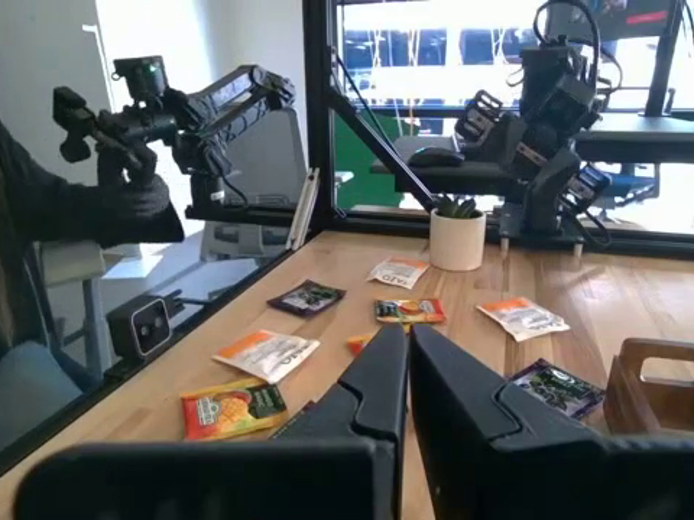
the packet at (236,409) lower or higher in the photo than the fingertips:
Lower.
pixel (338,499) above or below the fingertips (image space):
Below.
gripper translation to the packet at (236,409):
Left 11.7 cm; down 18.3 cm; forward 20.8 cm.
